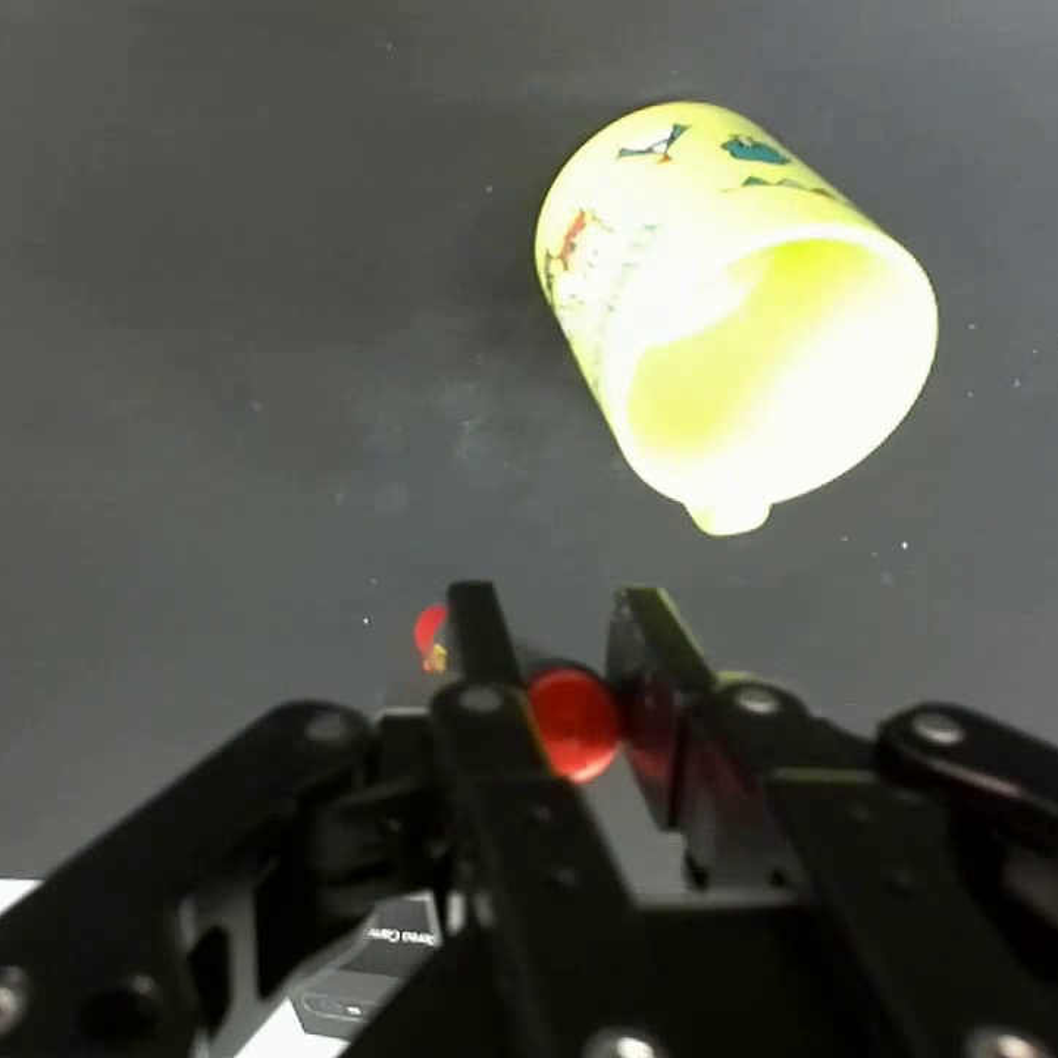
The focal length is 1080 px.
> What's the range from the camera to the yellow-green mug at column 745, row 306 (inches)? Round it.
14 in
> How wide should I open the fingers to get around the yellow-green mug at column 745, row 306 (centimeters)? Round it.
8 cm
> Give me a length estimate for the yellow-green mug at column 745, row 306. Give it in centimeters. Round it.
13 cm
